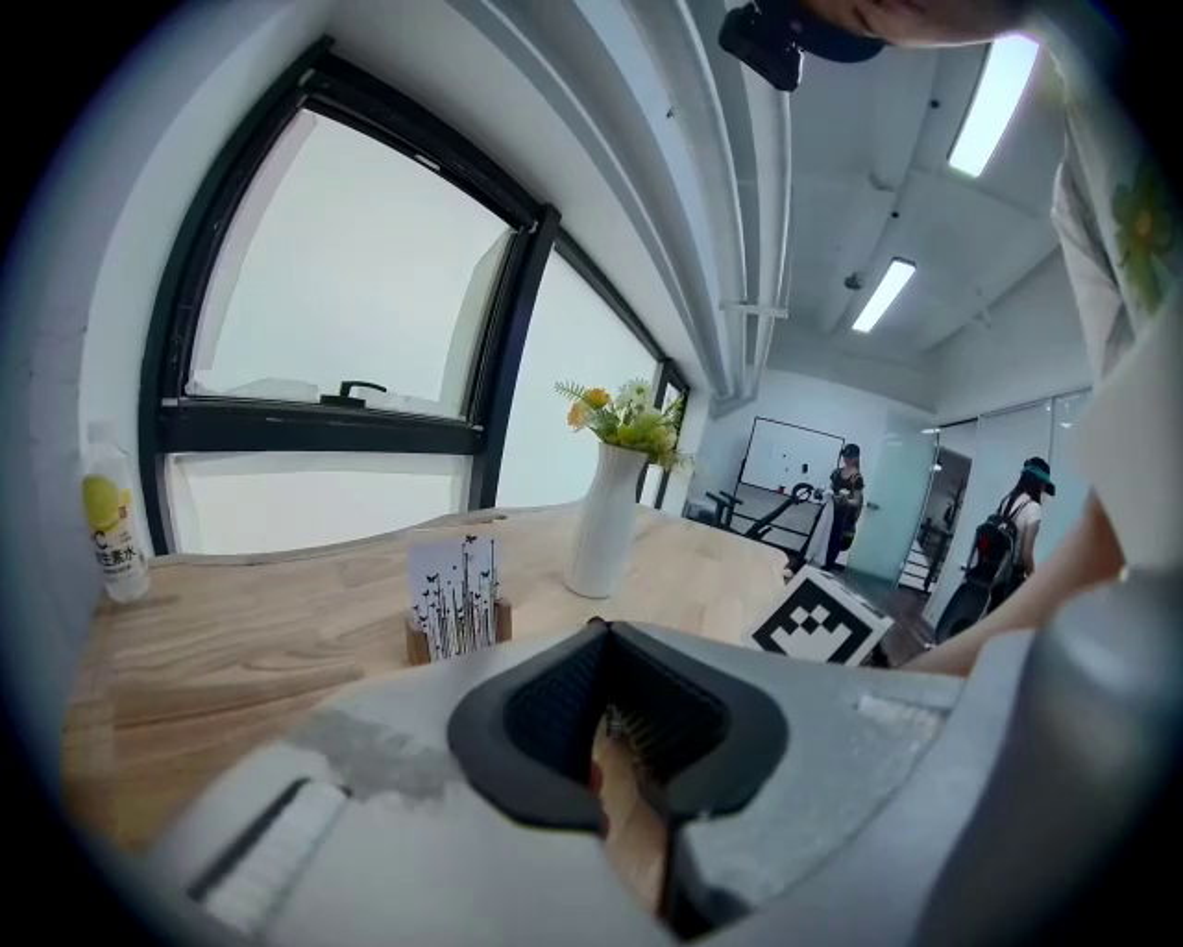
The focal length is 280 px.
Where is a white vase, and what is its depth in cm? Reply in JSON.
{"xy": [601, 544], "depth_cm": 39.6}
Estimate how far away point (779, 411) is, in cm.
292.0
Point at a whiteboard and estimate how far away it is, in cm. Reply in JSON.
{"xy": [786, 455], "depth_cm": 282.4}
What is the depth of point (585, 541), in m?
0.402
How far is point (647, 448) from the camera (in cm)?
38.4
